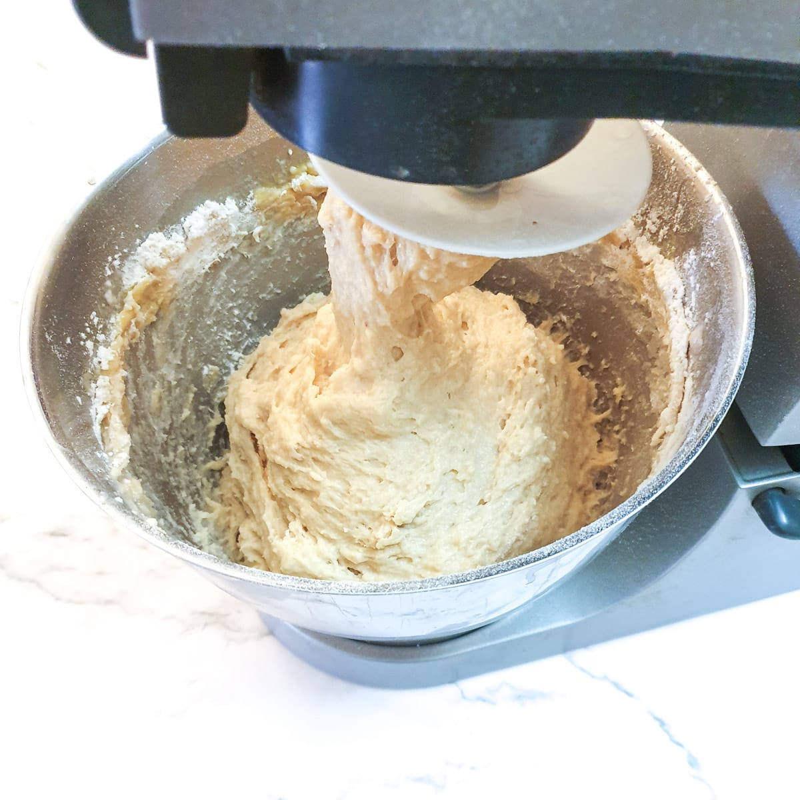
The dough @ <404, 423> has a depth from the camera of 40.2 cm.
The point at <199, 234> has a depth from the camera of 40.5 cm.
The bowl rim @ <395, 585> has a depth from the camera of 29.7 cm.
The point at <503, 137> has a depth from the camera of 24.6 cm.
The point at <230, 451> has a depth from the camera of 44.7 cm.
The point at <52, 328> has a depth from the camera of 34.7 cm.
